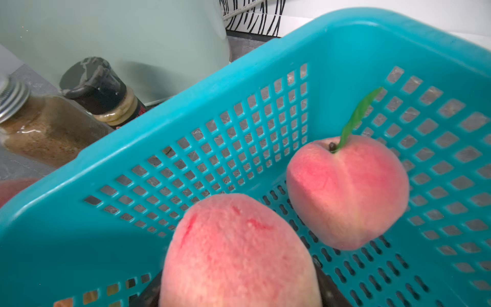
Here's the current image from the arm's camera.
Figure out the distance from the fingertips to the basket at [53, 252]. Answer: approx. 4.3in
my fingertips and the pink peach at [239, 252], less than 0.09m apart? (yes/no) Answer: yes
